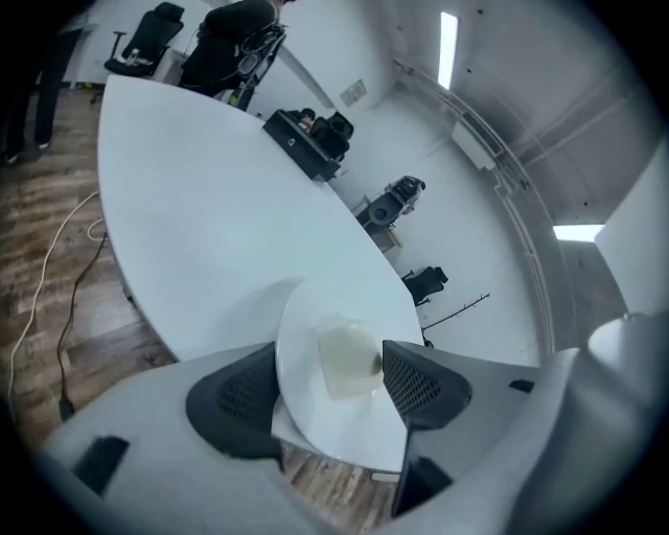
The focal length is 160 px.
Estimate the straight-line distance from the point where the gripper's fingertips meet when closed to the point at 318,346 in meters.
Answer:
0.033

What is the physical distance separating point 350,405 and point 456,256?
342.5 centimetres

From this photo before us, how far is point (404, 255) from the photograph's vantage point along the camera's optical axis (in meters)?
3.053

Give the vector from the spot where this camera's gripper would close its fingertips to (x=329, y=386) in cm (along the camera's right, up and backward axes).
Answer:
(-1.1, -4.7, -0.4)

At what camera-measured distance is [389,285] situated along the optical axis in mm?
424

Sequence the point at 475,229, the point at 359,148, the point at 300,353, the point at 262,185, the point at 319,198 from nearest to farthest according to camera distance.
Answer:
the point at 300,353 < the point at 262,185 < the point at 319,198 < the point at 475,229 < the point at 359,148

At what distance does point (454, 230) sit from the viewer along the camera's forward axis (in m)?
2.538

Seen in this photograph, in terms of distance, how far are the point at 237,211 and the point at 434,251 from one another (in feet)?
10.974

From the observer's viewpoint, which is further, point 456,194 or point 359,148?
point 359,148

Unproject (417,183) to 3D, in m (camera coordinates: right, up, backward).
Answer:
(1.035, 1.033, -1.694)

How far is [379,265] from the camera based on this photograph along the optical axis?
45.2 cm

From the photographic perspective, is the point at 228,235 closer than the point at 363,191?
Yes

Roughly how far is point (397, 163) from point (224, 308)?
3636 millimetres

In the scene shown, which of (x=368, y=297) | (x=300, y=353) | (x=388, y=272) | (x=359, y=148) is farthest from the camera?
(x=359, y=148)

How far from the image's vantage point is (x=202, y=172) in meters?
0.125

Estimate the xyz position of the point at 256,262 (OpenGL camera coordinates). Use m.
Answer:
(-0.068, 0.003, -0.132)

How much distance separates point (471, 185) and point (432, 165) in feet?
2.791

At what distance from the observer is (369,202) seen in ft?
7.263

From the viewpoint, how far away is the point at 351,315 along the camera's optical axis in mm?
201

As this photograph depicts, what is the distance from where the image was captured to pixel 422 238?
111.37 inches

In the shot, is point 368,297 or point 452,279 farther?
point 452,279

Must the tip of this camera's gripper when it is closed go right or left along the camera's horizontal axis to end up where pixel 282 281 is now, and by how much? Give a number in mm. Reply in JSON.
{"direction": "left", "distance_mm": 56}

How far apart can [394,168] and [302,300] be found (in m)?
3.536

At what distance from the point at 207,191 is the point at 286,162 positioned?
281 mm

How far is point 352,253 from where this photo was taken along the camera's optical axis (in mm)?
335

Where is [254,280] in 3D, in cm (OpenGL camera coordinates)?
(-6.5, -1.1, -12.0)

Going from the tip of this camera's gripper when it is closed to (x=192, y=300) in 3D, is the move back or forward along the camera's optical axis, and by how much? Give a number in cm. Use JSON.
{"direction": "back", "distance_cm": 3.5}
